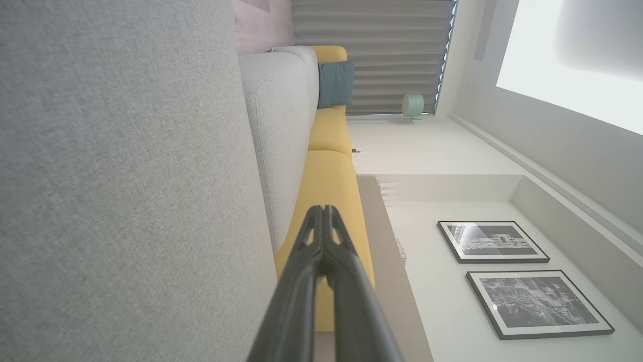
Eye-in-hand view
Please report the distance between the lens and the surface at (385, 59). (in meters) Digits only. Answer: 3.39
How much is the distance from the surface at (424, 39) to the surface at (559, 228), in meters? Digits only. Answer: 2.82
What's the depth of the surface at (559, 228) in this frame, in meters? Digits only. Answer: 1.71
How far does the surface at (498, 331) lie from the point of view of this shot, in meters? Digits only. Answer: 1.21
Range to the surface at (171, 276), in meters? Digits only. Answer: 0.19
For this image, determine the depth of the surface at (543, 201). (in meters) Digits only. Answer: 1.87
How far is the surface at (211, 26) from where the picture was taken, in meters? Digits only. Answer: 0.27
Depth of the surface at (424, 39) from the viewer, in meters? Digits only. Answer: 3.26
